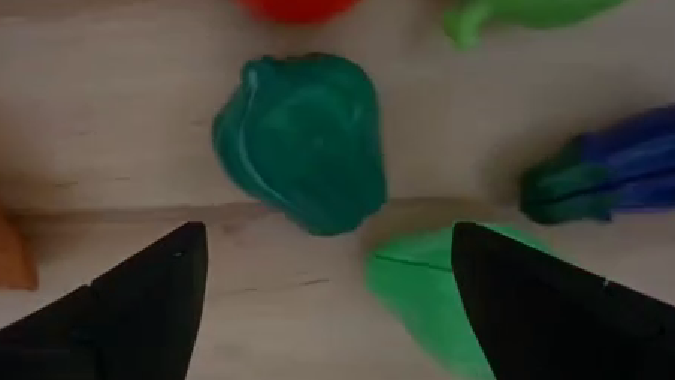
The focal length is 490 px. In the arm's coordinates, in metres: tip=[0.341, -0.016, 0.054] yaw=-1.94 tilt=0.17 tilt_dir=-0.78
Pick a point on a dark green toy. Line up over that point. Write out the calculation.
Dark green toy: at (303, 138)
Spot straight below the gripper: (317, 213)
Offset right in the picture ≈ -0.004 m
Offset up in the picture ≈ 0.022 m
Picture right, in the arm's axes = (cos(yaw), sin(yaw)) = (cos(-1.94), sin(-1.94)) = (-0.361, -0.933)
Picture up, in the arm's axes = (-sin(yaw), cos(yaw)) = (0.933, -0.361)
Move = offset right · picture right + offset up · picture up = -0.004 · (-0.361, -0.933) + 0.022 · (0.933, -0.361) = (0.022, -0.004) m
New position = tip + move = (0.341, -0.016) + (0.022, -0.004) = (0.363, -0.020) m
Length of the move = √(0.022² + (-0.004)²) = 0.022 m
Lined up before the move (within 0.02 m)? 0.022 ≥ 0.02, so no
